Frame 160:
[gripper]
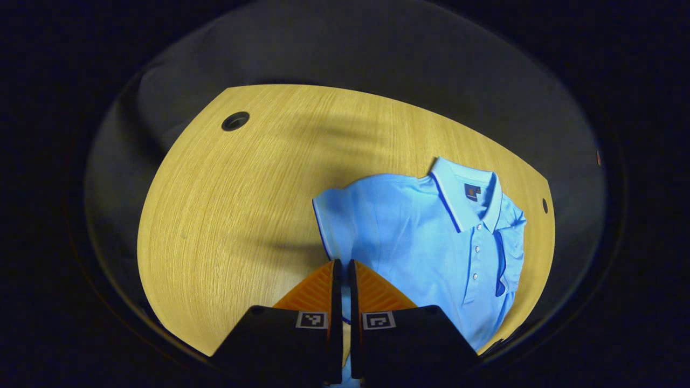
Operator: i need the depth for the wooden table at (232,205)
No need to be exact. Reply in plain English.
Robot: That's 19 cm.
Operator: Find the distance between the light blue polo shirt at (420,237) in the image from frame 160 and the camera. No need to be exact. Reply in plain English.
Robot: I'd estimate 19 cm.
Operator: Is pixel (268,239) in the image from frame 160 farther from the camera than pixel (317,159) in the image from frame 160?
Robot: Nope.
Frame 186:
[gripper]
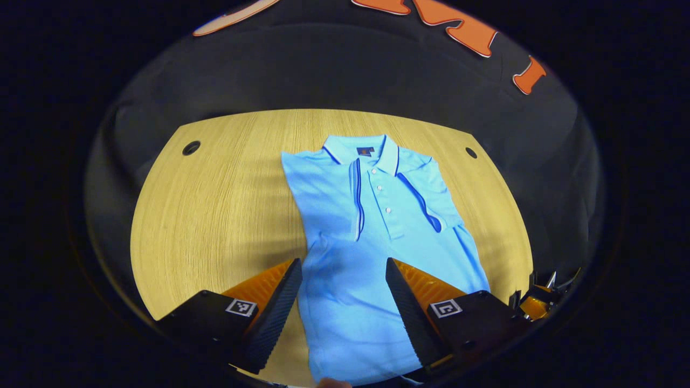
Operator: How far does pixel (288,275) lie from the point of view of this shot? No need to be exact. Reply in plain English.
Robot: Estimated at 12 cm.
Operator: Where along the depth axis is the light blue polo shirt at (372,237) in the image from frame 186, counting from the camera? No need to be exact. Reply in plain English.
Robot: Estimated at 26 cm.
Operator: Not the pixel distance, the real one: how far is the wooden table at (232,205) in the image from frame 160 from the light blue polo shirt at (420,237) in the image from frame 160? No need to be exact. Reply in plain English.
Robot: 25 cm
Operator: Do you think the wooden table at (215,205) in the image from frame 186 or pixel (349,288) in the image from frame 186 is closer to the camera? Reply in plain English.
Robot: I'd say pixel (349,288) in the image from frame 186.
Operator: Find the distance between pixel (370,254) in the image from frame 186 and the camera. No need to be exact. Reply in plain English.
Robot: About 25 cm from the camera.
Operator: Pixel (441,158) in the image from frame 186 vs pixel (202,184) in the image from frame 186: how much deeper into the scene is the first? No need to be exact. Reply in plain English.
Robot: By about 16 cm.
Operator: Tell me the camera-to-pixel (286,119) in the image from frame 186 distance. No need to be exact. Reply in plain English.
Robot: It's roughly 40 cm from the lens.
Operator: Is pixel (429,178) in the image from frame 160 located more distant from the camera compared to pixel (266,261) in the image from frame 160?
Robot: Yep.
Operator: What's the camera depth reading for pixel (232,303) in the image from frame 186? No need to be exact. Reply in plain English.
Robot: The depth is 6 cm.
